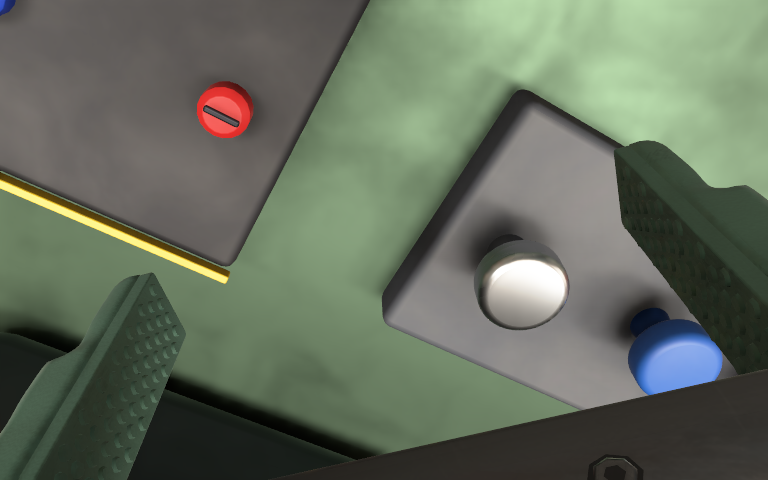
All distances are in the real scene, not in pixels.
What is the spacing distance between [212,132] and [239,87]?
0.065 ft

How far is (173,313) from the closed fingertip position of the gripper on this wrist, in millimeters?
56

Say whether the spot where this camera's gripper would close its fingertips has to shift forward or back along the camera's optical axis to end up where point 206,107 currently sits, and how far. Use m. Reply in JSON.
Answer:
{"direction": "forward", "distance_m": 0.079}

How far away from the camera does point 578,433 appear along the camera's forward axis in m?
0.061

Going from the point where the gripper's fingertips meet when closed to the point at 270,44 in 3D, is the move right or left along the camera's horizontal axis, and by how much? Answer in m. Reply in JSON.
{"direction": "left", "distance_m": 0.042}

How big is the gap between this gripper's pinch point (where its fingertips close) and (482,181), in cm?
11.5

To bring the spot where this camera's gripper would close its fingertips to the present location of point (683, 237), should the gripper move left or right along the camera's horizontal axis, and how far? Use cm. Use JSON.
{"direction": "right", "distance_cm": 5.3}

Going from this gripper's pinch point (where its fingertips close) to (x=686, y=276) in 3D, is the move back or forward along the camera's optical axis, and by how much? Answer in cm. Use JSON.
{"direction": "back", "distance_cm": 3.7}

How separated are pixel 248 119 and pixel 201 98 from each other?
0.060ft

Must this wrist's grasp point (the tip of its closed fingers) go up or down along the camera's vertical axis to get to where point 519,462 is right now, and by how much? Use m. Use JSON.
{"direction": "down", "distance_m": 0.019}

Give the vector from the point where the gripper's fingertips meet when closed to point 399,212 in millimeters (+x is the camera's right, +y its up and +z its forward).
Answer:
(7, 14, 139)

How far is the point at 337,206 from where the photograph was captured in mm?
289

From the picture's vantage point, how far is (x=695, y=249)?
106 millimetres

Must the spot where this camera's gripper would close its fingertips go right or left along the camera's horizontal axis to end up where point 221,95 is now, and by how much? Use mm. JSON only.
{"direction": "left", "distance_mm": 60}

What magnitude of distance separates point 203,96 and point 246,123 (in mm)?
18

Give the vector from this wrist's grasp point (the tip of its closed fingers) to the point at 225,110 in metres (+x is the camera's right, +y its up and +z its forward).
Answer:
(-0.059, 0.050, 0.082)

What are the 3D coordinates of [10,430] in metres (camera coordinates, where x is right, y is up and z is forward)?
(-0.066, -0.033, 0.112)

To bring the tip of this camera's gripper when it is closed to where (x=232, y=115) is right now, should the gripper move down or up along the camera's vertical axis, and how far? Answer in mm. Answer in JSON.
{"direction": "up", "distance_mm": 48}

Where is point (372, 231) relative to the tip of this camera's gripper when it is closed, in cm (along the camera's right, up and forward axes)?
(-0.6, 0.6, 14.3)

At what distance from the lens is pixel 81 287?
1.002 feet
